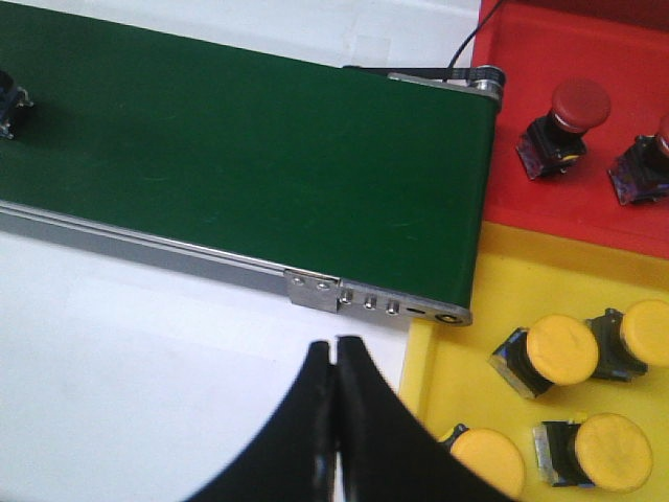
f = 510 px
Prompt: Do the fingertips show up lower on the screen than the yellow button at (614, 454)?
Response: no

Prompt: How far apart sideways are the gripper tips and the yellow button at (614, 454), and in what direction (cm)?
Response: right 13.9 cm

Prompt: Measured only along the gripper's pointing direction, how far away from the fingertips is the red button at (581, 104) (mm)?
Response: 251 mm

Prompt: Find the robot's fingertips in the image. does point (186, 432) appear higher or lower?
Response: lower

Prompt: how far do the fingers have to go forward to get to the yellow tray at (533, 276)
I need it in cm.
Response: 24.3 cm

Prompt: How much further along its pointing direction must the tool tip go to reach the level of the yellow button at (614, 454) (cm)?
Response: 11.0 cm

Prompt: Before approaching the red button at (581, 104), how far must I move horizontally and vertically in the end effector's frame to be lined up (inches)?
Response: right 6.2 in and up 1.4 in

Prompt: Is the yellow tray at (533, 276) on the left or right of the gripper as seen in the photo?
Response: right

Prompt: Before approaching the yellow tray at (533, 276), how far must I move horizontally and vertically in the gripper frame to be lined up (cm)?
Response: right 14.1 cm and down 8.5 cm

